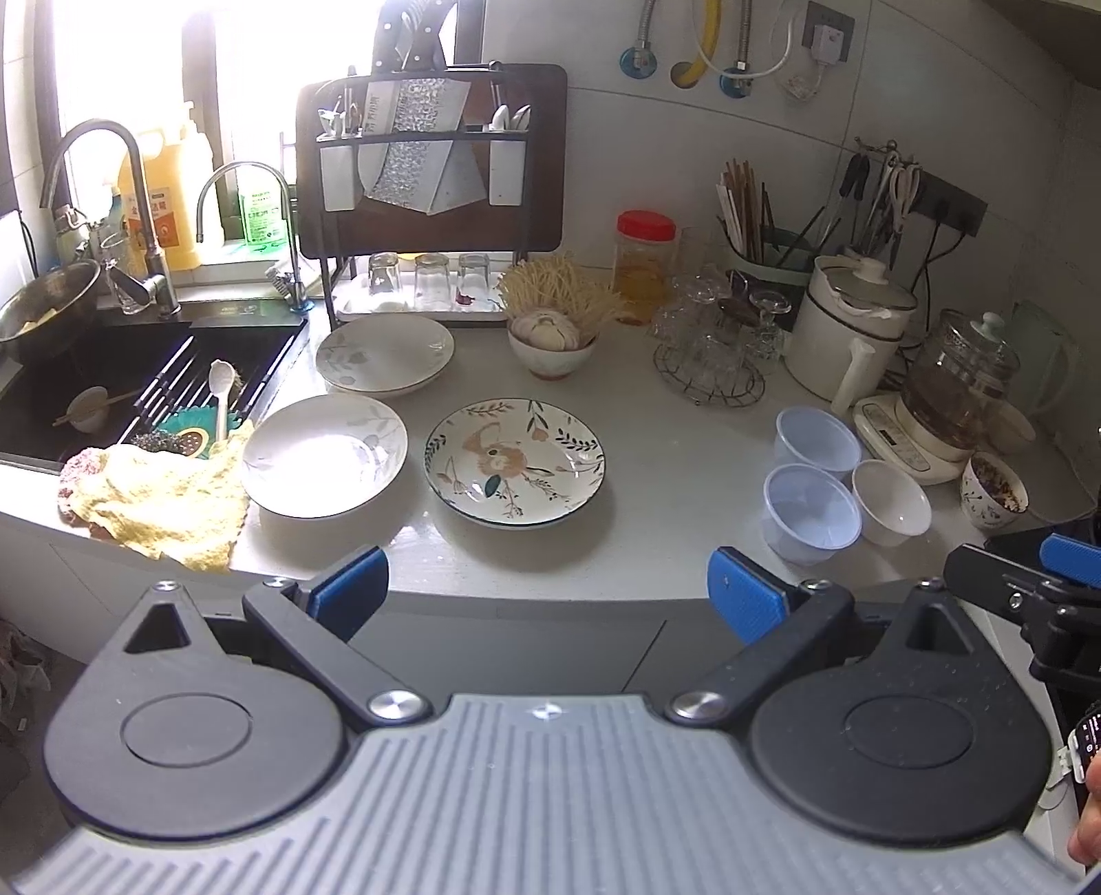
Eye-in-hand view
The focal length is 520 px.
**Question:** Suppose the planner flips the frame vertically. Which side, right or left, holds the small bowl located at (896, 511)?
**Answer:** Right.

**Question:** Which way does the white plate located at (318, 458) travel if it's shoved inward, toward the photo's middle, left or right?
**Answer:** Right.

**Question:** If the yellow cloth located at (162, 504) were dragged vertically to the bottom of the photo, would the bottom-right quarter contain it?
**Answer:** No.

**Question:** Scanning the photo from its left edge to its right, does the centre come after or before the white plate located at (318, 458)?
**Answer:** After.

